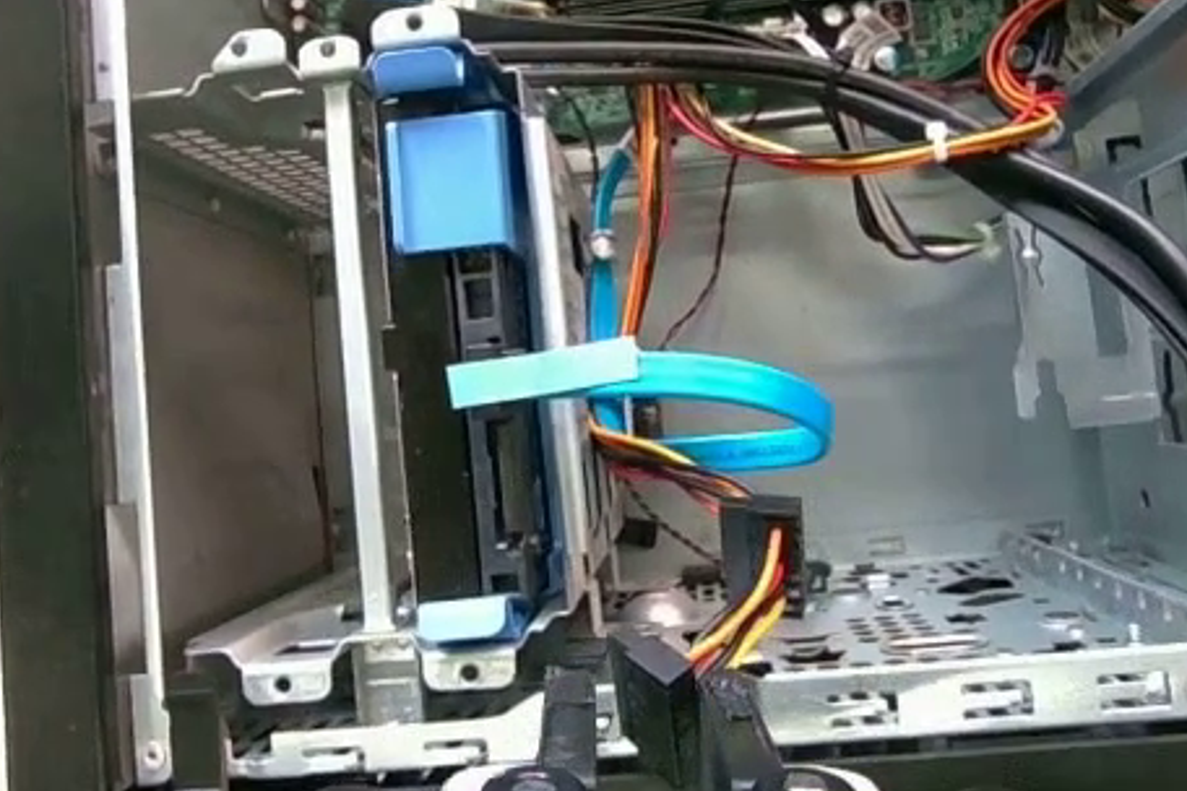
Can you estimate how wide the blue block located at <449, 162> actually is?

approximately 2.4 cm

